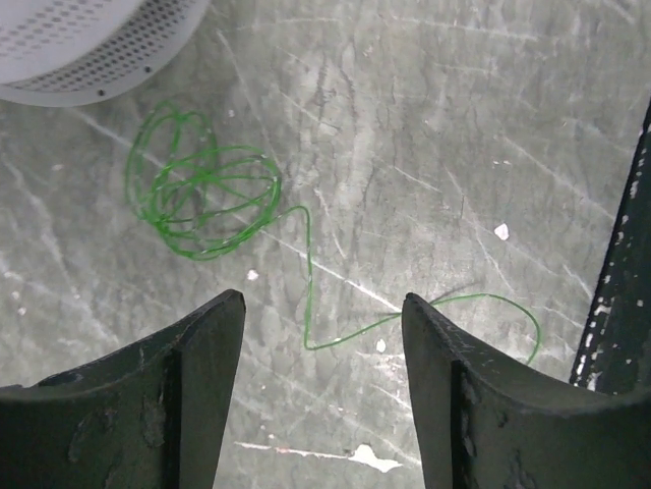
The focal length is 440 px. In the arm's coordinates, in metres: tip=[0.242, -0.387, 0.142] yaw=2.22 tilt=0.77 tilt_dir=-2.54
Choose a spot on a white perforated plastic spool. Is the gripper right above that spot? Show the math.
White perforated plastic spool: pixel (141, 48)
Spot straight below the gripper: (321, 250)
Error right in the picture ≈ -0.103 m
Error up in the picture ≈ 0.117 m
Picture right, in the arm's axes = (cos(yaw), sin(yaw)) = (cos(2.22), sin(2.22)) = (-0.605, 0.797)
Picture up, in the arm's axes = (-sin(yaw), cos(yaw)) = (-0.797, -0.605)
Move = error right · picture right + error up · picture up = -0.103 · (-0.605, 0.797) + 0.117 · (-0.797, -0.605) = (-0.031, -0.153) m
Target = tip + move = (0.242, -0.387) + (-0.031, -0.153) = (0.211, -0.540) m
Length of the move = √((-0.031)² + (-0.153)²) = 0.156 m
Lined up (within 0.02 m)? 0.156 ≥ 0.02, so no
